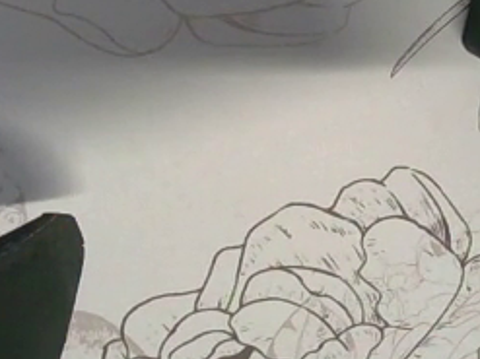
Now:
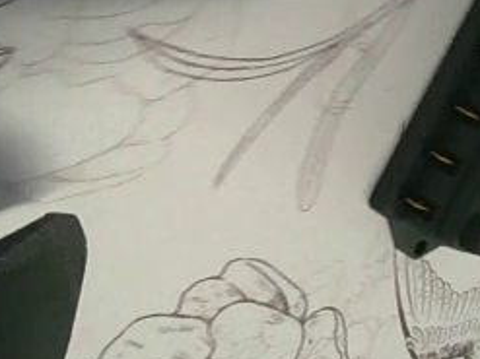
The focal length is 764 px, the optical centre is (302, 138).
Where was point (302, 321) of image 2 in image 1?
[462, 261]
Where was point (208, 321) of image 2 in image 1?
[363, 229]
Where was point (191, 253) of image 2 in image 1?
[356, 145]
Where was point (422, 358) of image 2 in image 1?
out of view
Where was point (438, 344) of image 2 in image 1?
out of view
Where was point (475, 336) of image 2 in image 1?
out of view
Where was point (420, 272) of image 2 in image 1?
out of view
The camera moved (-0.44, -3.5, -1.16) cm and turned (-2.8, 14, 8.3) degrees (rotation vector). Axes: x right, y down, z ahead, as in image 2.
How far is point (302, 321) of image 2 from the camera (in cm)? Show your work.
Same point in image 1: (462, 261)
Lens distortion: small
With the camera's turn undone = (462, 261) rotated by (2.8, -14, -8.3) degrees = (286, 210)
Parallax in y = 210 − 321 = -111 px
Pixels from centre = 210 − 138 = 72 px
Depth = (focal length × move down − pixels from centre × move ahead) ÷ parallax = (764 × (-3.5) − 72 × (-1.16)) ÷ (-111) = (-2674 − (-83.52)) ÷ (-111) = -2590.48 ÷ (-111) = 23.3 cm
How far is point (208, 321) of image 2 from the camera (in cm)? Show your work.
Same point in image 1: (363, 229)
Lens distortion: small
With the camera's turn undone = (363, 229) rotated by (2.8, -14, -8.3) degrees = (186, 196)
Parallax in y = 196 − 321 = -125 px
Pixels from centre = 196 − 138 = 58 px
Depth = (focal length × move down − pixels from centre × move ahead) ÷ parallax = (764 × (-3.5) − 58 × (-1.16)) ÷ (-125) = (-2674 − (-67.28)) ÷ (-125) = -2606.72 ÷ (-125) = 20.9 cm
